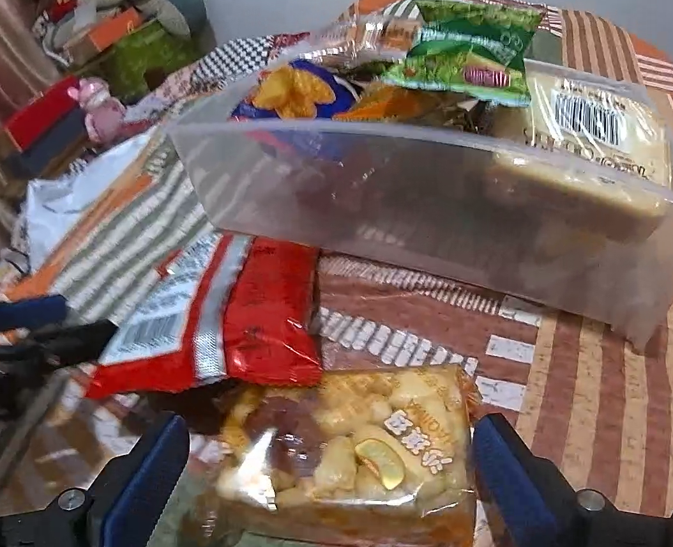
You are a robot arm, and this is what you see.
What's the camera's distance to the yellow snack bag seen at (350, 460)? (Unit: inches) 3.5 in.
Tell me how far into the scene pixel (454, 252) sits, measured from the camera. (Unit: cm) 15.5 cm.
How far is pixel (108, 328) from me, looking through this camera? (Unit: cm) 15.3 cm.
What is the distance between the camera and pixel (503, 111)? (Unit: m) 0.128 m.
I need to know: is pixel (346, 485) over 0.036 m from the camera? Yes.
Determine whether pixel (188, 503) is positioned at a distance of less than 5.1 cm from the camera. No.
